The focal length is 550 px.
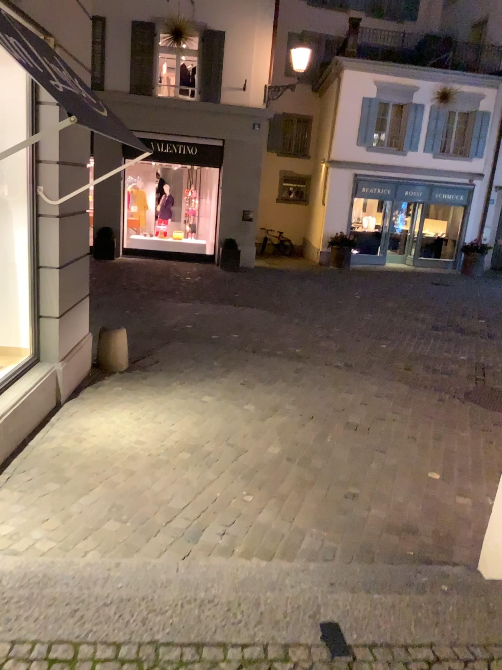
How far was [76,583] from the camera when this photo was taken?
6.47 ft

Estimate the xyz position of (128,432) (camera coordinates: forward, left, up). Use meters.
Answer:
(4.20, 0.92, -0.79)

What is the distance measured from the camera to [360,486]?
147 inches

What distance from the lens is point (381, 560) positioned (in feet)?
8.99

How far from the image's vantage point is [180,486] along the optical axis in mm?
3469

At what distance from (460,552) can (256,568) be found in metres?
1.23

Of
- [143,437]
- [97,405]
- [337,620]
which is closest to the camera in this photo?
[337,620]

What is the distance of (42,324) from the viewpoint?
4.43 m

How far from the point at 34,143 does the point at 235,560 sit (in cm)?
333

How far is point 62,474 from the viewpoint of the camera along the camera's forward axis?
349 centimetres

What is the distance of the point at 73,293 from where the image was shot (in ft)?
15.4

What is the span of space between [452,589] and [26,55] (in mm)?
2976

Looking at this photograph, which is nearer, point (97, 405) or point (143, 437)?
point (143, 437)

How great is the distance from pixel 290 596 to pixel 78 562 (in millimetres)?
884

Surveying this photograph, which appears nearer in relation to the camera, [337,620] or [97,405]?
[337,620]

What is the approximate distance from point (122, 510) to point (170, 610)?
4.26 ft

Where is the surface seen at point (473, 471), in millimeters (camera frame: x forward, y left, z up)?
(4094, -1647, -1057)

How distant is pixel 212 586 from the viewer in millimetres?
2131

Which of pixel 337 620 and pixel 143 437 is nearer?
pixel 337 620

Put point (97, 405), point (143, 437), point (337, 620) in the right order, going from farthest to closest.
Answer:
point (97, 405)
point (143, 437)
point (337, 620)

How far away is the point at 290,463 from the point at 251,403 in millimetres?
1117

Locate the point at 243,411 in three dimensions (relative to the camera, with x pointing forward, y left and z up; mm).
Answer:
(4805, 59, -720)

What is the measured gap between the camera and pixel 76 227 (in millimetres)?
4441
